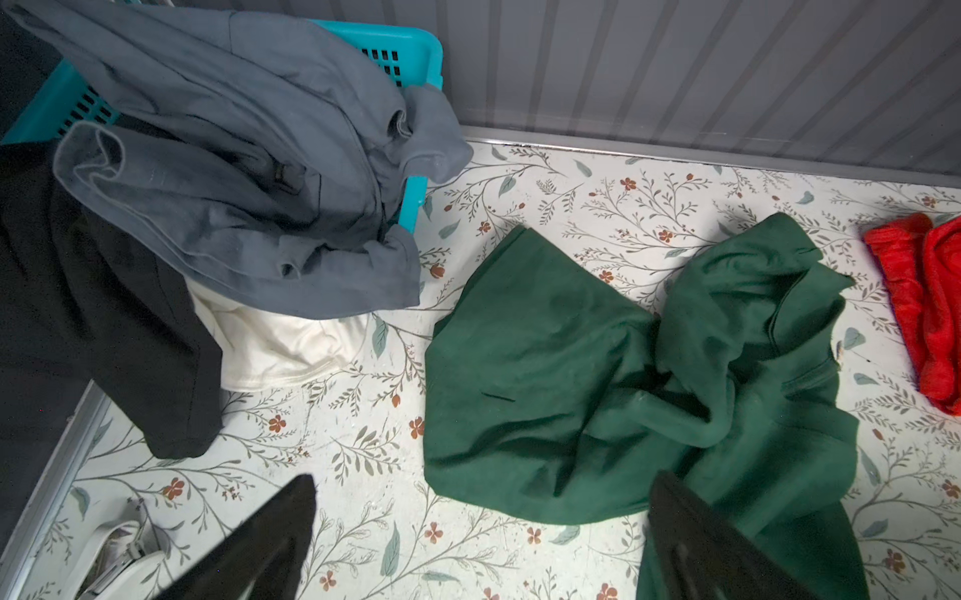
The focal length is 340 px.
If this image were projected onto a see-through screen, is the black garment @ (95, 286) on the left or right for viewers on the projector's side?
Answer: Left
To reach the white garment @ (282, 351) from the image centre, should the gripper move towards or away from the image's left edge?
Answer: Towards
